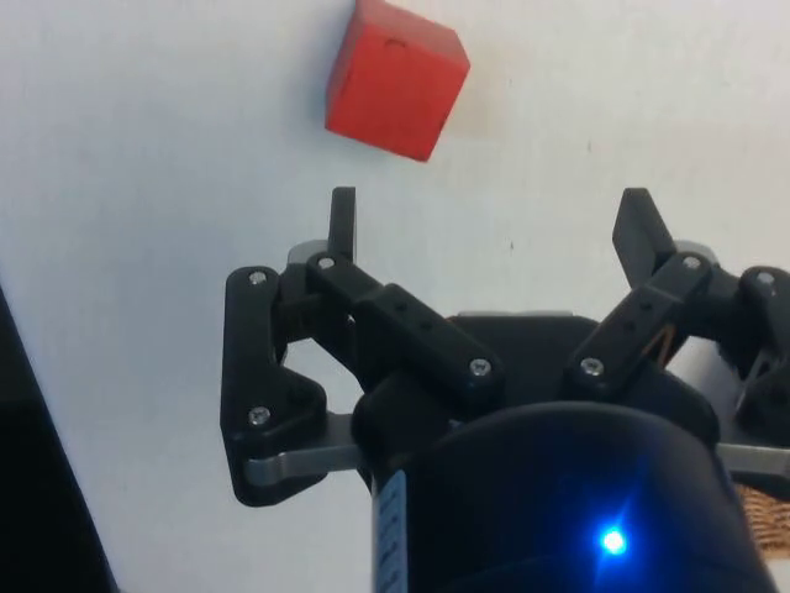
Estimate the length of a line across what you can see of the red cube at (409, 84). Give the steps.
Real size ~ 5.8 cm
Opposite edges: (337, 59), (455, 100)
Size in the image = sqrt((455 - 337)**2 + (100 - 59)**2) = 125 px
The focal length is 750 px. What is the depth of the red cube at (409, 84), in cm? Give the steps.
Distance = focal length * real size / size in the image = 750 * 5.8 / 125 = 34.8 cm
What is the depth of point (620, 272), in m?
0.455
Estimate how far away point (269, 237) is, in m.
0.423
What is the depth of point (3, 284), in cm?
43.1
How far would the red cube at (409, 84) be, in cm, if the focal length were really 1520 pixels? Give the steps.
Distance = focal length * real size / size in the image = 1520 * 5.8 / 125 = 70.5 cm
